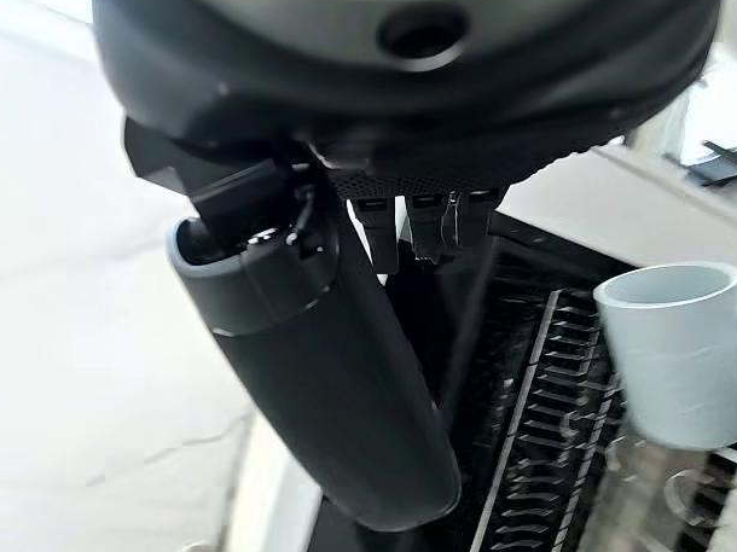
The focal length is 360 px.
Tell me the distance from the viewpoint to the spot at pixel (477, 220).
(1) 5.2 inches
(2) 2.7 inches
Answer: 1
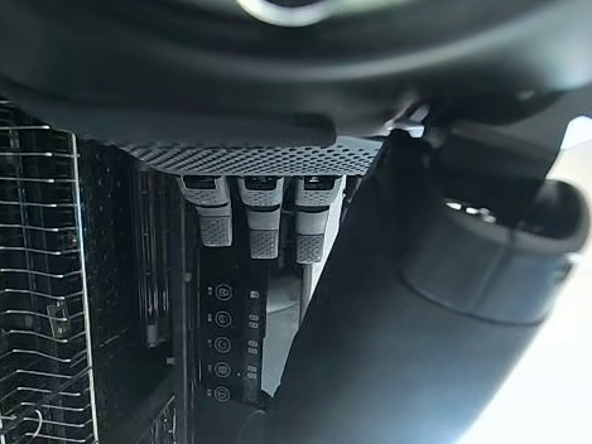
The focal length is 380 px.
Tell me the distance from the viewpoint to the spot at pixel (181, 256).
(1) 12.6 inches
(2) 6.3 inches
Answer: 1
